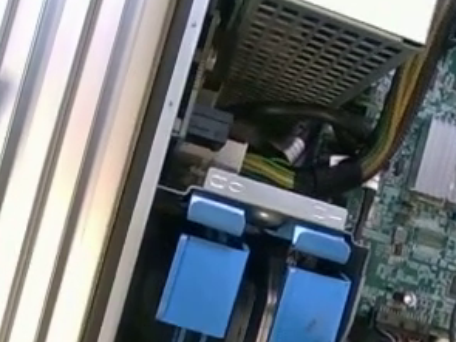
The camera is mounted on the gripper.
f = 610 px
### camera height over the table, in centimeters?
33.5 cm

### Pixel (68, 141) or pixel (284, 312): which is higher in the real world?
Pixel (284, 312)

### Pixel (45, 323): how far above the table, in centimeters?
0.0 cm

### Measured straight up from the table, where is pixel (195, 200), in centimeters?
15.7 cm

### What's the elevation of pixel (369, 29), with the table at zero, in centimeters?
16.3 cm

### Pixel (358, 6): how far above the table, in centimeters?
16.4 cm

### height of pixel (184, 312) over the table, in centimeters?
15.8 cm

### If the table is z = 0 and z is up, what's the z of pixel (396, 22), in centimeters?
16.4 cm

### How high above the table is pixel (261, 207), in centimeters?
15.5 cm

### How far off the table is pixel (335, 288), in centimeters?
15.5 cm

